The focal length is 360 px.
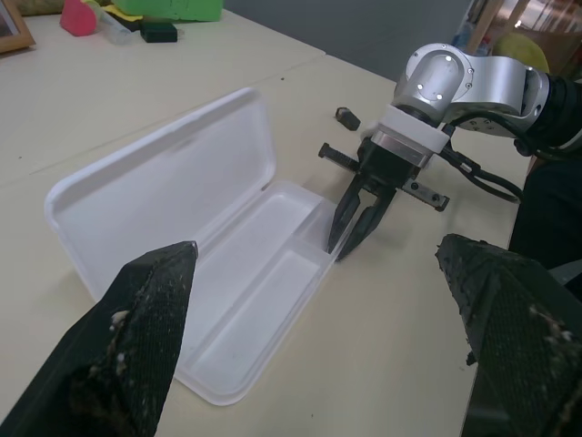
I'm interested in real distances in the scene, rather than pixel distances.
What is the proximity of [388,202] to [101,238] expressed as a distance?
0.217m

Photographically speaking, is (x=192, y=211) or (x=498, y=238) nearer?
(x=192, y=211)

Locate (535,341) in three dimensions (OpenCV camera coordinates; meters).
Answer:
(0.044, 0.022, 0.064)

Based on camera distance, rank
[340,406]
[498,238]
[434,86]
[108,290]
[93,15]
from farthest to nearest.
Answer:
[93,15]
[498,238]
[434,86]
[340,406]
[108,290]

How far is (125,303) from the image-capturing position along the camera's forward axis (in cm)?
6.5

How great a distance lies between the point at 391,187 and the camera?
298 millimetres

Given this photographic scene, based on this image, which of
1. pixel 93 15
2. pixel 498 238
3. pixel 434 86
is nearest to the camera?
pixel 434 86

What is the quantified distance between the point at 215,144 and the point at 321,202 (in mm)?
124

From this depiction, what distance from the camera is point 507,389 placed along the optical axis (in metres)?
0.071

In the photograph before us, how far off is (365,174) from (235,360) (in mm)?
176

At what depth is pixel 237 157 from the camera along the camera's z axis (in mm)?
296

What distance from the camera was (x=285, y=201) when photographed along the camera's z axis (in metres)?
0.343

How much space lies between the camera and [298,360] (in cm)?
23.7

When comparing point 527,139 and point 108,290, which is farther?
point 527,139

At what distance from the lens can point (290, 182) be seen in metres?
0.364

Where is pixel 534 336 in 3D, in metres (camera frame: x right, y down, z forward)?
(0.044, 0.021, 0.064)

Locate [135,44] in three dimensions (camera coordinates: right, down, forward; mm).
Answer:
(-239, -275, 551)

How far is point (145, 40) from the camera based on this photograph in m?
0.559

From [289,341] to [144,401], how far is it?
0.616 ft

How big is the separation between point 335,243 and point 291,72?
0.378 metres

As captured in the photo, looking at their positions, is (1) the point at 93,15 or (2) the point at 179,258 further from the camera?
(1) the point at 93,15

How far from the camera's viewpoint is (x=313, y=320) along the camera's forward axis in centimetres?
26.0

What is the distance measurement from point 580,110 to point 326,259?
24.2 centimetres
